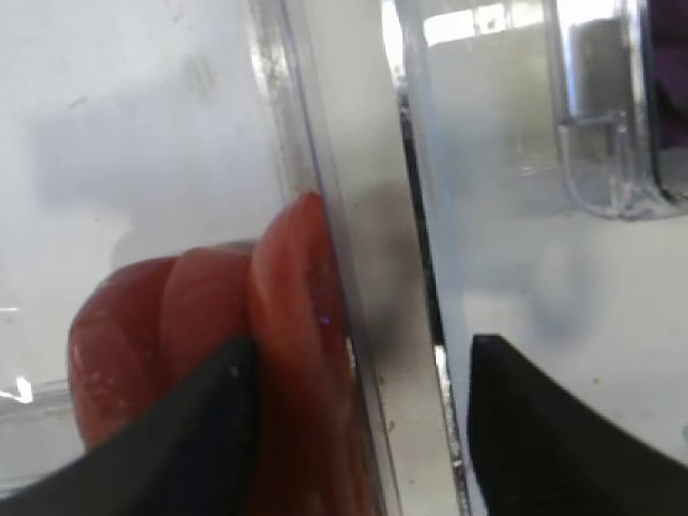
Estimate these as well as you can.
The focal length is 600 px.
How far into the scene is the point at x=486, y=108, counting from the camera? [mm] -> Looks like 155 mm.
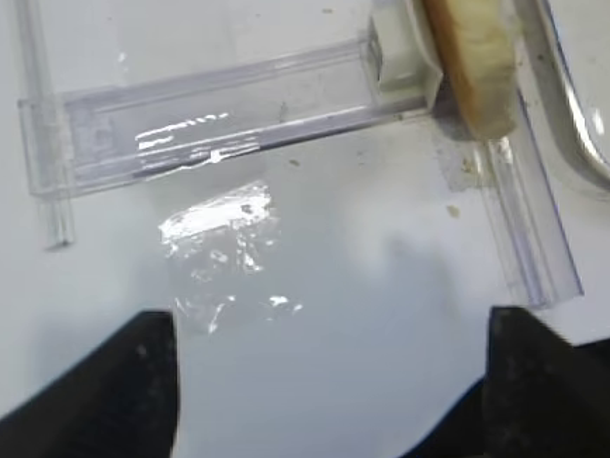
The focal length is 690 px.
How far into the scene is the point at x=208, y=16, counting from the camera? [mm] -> Looks like 276 mm.
